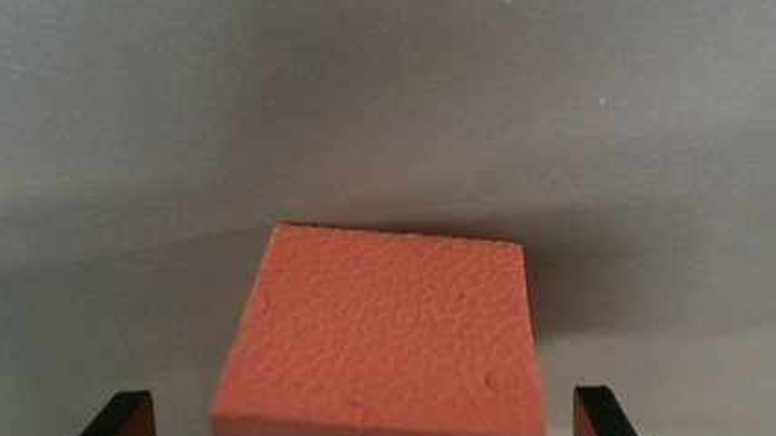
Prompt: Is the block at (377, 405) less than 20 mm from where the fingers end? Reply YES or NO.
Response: NO

